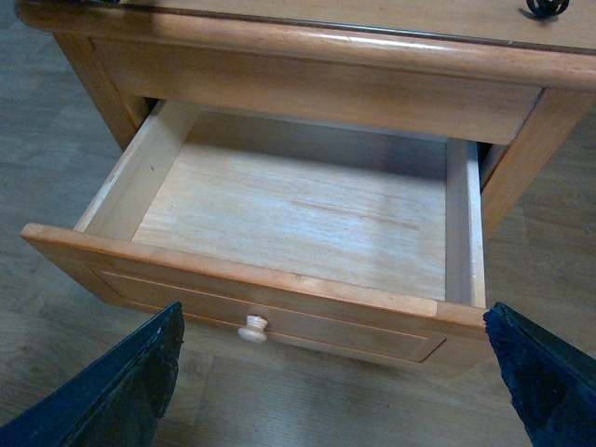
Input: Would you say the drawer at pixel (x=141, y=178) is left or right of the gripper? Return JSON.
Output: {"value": "left"}
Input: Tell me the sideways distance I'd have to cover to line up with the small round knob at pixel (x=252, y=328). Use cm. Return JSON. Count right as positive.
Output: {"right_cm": -4.6}
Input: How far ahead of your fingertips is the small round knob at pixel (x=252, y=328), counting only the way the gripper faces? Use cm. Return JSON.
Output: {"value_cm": 14.5}
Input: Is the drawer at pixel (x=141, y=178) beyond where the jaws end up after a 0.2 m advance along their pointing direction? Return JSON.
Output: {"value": true}
